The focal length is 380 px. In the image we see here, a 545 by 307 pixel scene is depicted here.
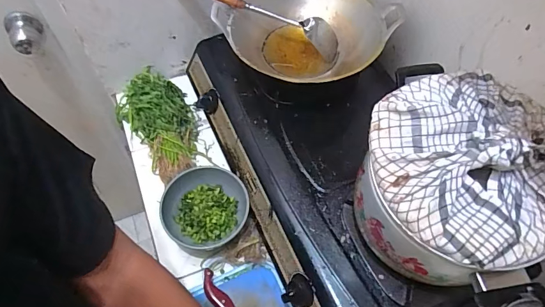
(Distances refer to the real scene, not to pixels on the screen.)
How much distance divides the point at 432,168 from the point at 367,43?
1.266 ft

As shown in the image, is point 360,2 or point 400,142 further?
point 360,2

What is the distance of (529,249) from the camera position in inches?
16.21

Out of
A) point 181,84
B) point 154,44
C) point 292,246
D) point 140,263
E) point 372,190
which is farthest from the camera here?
point 181,84

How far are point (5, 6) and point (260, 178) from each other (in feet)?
1.901

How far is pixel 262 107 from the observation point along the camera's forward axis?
29.03 inches

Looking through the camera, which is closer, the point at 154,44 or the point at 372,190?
the point at 372,190

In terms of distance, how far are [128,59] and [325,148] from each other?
471 millimetres

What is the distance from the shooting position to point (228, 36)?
0.688 m

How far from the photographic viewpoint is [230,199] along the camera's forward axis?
2.397 feet

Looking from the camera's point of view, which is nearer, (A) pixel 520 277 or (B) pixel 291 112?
(A) pixel 520 277

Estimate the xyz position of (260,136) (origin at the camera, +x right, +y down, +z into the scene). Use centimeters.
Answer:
(-2.3, -3.2, 70.7)

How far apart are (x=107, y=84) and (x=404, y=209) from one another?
2.351 ft

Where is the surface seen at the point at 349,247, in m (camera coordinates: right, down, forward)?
(0.123, 0.150, 0.607)

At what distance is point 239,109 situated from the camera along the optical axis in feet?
2.451

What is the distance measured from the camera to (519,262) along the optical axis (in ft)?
1.351

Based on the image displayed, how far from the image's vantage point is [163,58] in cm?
85.4

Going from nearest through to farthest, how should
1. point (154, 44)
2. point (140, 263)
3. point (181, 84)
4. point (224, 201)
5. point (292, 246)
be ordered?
point (140, 263), point (292, 246), point (224, 201), point (154, 44), point (181, 84)

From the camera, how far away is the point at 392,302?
562 millimetres

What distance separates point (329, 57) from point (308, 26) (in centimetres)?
7.6

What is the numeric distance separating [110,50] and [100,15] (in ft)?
0.282

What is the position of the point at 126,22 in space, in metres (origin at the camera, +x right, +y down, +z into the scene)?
(-0.289, -0.259, 0.750)

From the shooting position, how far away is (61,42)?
32.10 inches
